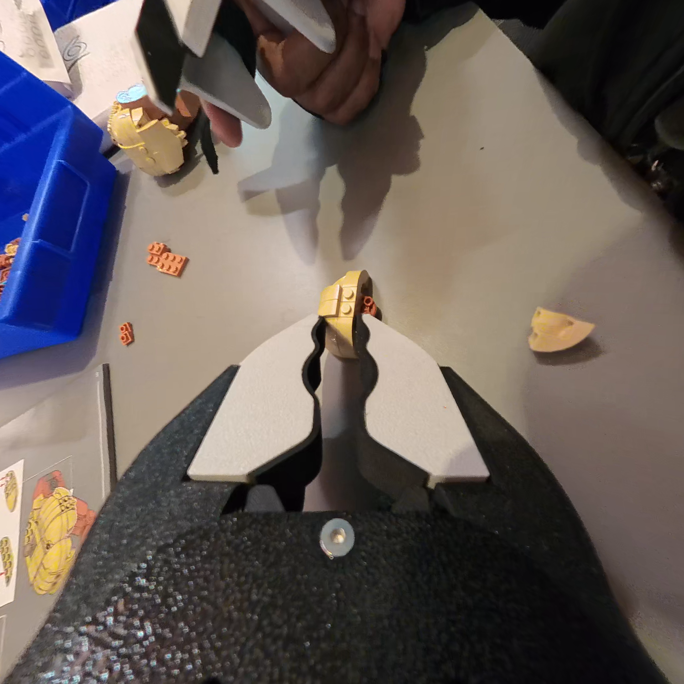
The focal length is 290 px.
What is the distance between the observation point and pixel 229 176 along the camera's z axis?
23.1 cm

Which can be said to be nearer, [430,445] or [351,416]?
[430,445]

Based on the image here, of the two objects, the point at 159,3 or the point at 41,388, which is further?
the point at 41,388

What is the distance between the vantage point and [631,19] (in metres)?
0.12

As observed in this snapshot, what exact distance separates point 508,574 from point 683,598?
0.11 m

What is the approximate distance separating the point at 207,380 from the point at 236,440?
0.12 metres

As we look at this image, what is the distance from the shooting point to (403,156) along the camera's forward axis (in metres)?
0.18

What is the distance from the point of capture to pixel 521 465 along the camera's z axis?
6.5 centimetres

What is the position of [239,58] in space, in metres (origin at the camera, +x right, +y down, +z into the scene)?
(-0.051, -0.141, 0.143)

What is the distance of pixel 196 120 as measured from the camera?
10.61 inches

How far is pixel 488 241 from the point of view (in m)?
0.15

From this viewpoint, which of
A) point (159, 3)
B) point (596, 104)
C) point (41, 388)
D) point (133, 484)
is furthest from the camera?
point (41, 388)

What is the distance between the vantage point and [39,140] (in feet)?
0.86

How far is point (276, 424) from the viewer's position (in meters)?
0.07

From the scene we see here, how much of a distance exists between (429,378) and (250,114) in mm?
155

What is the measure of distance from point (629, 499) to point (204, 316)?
0.23 metres

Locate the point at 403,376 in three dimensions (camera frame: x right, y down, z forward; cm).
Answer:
(1.9, 1.1, 9.0)

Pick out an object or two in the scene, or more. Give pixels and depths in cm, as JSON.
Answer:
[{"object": "small tan curved lego assembly", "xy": [342, 315], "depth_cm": 13.9}, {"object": "tan lego model", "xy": [148, 136], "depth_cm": 22.1}, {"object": "blue bin", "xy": [55, 222], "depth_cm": 21.4}, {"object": "small brick", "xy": [127, 333], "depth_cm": 21.0}, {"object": "grey table", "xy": [462, 222], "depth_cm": 15.5}]
